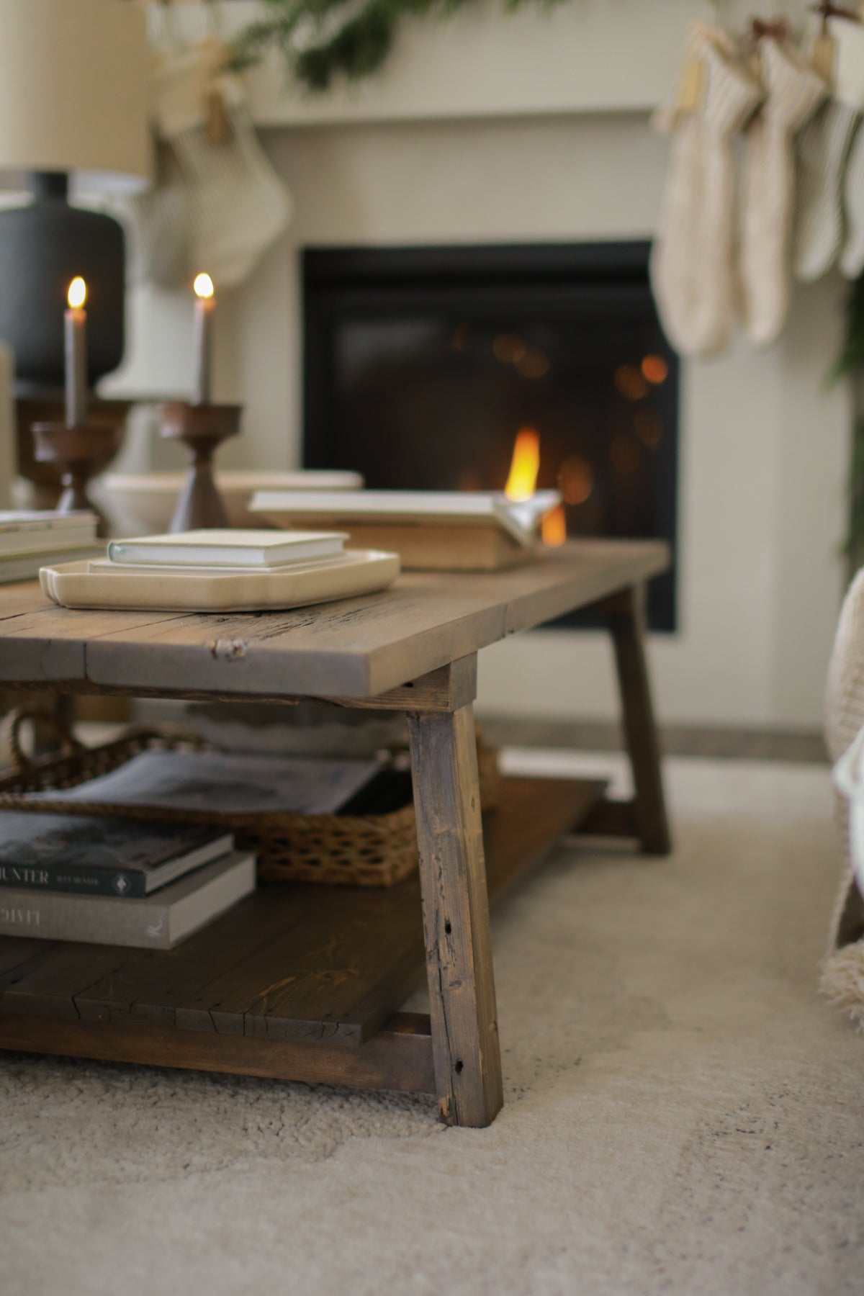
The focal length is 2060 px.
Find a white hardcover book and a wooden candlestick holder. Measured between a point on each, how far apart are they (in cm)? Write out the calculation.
White hardcover book: pixel (412, 508), depth ≈ 217.7 cm
Wooden candlestick holder: pixel (201, 453), depth ≈ 218.7 cm
Gap in the image plane ≈ 23.1 cm
Depth gap = 218.7 − 217.7 = 1.0 cm
Straight-line distance = √(gap in the image plane² + depth gap²) = √(23.1² + 1.0²) = 23.1 cm
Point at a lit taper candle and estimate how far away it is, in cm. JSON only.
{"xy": [75, 353], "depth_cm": 226.1}
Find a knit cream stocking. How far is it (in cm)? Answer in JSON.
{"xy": [701, 202], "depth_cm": 341.2}
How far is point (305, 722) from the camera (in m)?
2.560
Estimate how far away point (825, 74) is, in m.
3.290
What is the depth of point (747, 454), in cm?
359.6
